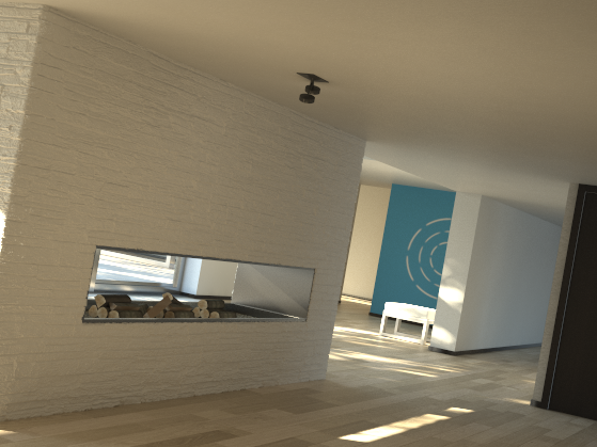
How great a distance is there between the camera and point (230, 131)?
5856 mm

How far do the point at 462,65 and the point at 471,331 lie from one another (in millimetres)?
8055

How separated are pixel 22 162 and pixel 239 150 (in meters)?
1.86

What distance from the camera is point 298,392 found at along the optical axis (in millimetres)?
6776

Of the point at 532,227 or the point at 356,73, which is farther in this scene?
the point at 532,227

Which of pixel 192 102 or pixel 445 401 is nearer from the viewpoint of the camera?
pixel 192 102

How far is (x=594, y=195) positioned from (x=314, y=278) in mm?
2631

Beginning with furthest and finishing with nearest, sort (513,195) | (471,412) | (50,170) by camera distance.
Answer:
(513,195)
(471,412)
(50,170)

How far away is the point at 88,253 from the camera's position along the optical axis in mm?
4864

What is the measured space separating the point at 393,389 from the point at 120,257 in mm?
5294

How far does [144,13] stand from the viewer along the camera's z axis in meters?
4.15

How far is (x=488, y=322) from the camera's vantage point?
486 inches

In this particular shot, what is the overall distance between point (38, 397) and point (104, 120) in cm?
143

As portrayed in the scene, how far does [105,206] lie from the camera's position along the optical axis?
4.92 m

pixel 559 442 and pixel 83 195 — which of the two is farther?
pixel 559 442

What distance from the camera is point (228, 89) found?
18.9ft

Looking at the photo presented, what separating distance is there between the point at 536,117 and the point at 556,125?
0.65 feet

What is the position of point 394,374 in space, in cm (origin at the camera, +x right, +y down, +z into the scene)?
(88, 138, 861)

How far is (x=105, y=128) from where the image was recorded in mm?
4835

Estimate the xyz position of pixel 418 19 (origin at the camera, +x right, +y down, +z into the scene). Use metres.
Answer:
(0.43, -0.73, 3.42)

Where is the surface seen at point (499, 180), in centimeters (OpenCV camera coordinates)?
(193, -41, 909)

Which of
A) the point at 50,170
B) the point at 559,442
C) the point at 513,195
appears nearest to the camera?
the point at 50,170

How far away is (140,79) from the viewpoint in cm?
503
